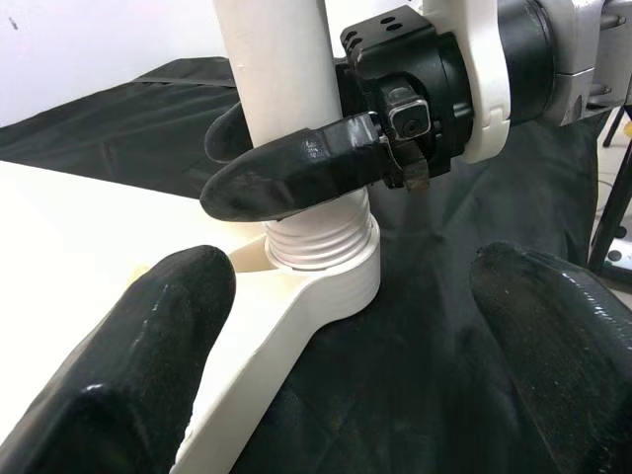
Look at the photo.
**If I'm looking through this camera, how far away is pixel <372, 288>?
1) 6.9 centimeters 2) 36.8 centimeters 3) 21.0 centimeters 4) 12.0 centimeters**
3

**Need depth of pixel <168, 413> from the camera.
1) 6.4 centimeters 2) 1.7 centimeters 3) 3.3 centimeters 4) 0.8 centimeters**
1

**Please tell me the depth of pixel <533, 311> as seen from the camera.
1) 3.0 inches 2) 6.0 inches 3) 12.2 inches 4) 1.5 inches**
1

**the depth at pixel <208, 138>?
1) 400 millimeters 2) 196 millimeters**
2

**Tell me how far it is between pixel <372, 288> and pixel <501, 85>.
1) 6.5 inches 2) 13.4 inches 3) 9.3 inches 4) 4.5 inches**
4

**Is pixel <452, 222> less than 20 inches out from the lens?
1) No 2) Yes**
2

